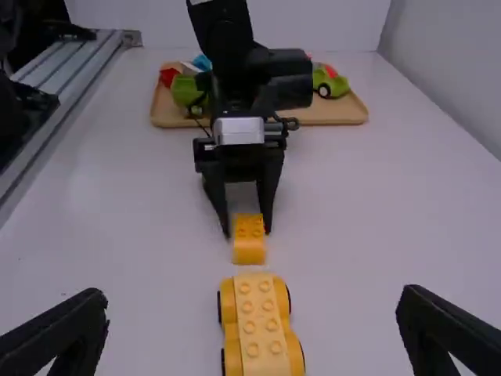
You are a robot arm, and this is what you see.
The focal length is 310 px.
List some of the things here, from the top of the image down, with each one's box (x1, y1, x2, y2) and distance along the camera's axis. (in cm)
1. wooden tray: [150, 63, 368, 128]; 56.5 cm
2. green toy car: [313, 64, 350, 98]; 57.8 cm
3. red toy block: [160, 67, 181, 89]; 59.0 cm
4. green toy car: [171, 74, 208, 115]; 48.8 cm
5. yellow toy car: [218, 273, 305, 376]; 23.2 cm

